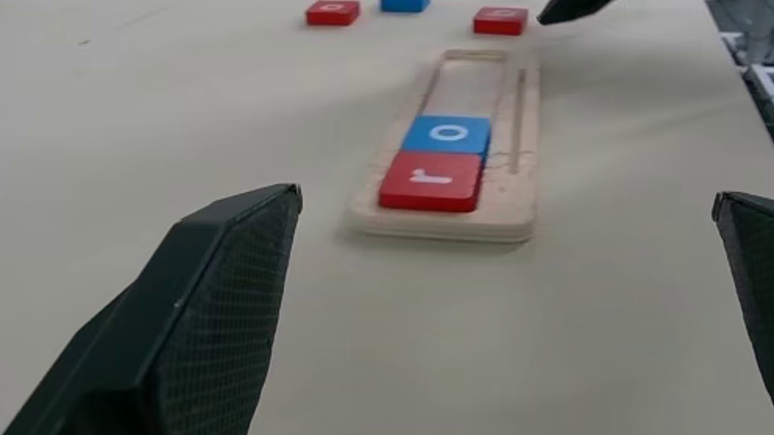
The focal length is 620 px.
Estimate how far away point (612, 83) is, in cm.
31.8
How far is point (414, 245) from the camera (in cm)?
20.9
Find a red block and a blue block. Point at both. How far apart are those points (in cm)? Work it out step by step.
Red block: pixel (439, 183), depth ≈ 21.9 cm
Blue block: pixel (431, 133), depth ≈ 25.0 cm
Offset across the image ≈ 2.0 cm
Depth offset = 25.0 − 21.9 = 3.1 cm
Distance = √(offset across the image² + depth offset²) = √(2.0² + 3.1²) = 3.7 cm
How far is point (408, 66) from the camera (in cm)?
34.7
